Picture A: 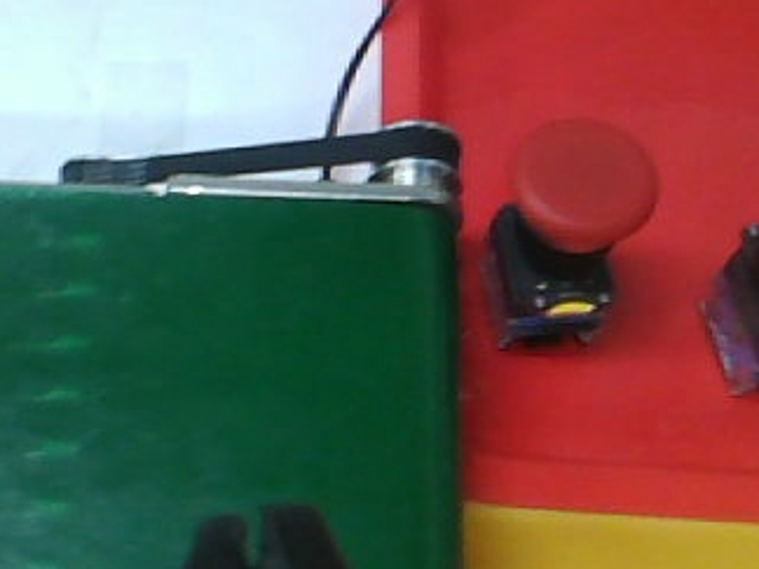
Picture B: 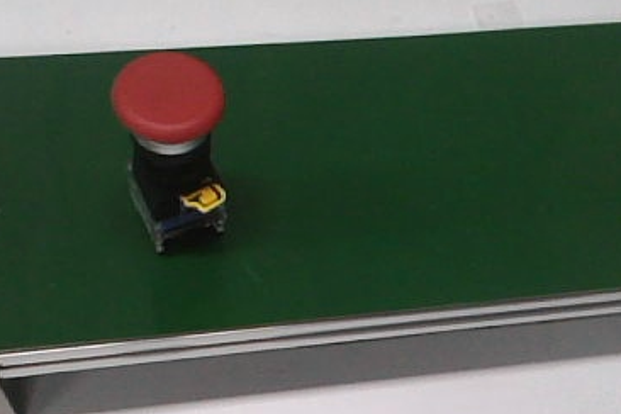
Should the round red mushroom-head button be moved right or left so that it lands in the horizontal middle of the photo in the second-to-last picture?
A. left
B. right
A

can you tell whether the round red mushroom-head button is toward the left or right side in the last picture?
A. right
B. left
B

